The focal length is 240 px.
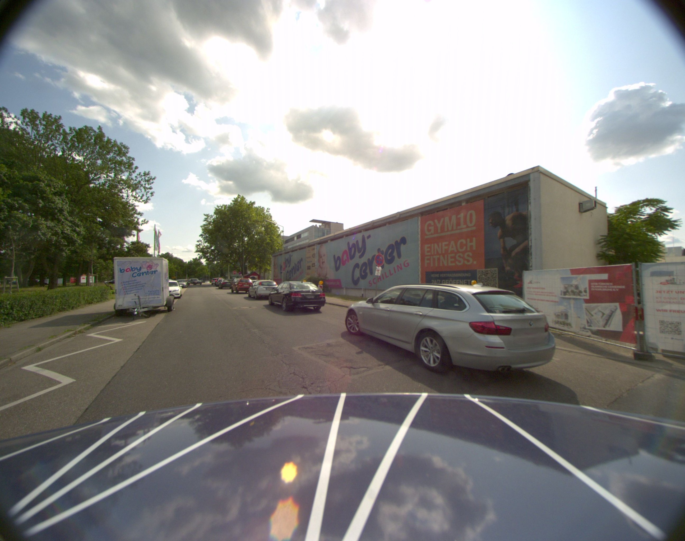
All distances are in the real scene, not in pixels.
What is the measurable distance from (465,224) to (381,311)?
1318cm

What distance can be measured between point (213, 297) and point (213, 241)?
36.6m

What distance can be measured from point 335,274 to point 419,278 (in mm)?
11822

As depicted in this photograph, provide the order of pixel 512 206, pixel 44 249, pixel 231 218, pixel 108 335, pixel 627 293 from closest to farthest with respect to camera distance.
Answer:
1. pixel 627 293
2. pixel 108 335
3. pixel 512 206
4. pixel 44 249
5. pixel 231 218

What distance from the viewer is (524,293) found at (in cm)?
842

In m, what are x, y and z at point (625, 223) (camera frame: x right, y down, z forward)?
(21.21, -3.72, 18.09)

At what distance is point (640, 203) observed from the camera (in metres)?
17.6

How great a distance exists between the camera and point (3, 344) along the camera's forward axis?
6.14m

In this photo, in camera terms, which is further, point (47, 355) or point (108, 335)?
point (108, 335)

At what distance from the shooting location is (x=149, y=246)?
144 ft

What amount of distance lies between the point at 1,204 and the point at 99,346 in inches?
845

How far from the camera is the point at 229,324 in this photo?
8.68 m

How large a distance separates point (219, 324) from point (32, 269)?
168ft

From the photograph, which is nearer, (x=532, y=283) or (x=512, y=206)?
(x=532, y=283)

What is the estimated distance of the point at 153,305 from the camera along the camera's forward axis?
10.3 m

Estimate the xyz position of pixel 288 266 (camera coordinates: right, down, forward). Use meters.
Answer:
(-10.35, -1.21, 45.37)

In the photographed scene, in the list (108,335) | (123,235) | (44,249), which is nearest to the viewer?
(108,335)

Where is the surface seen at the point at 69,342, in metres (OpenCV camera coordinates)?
(-7.73, 1.95, 6.78)

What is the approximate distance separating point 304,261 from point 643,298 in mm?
36737

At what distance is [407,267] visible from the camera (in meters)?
20.1

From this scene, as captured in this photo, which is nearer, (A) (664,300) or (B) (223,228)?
(A) (664,300)

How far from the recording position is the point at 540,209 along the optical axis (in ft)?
39.9

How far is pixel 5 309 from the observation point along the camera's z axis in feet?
25.6
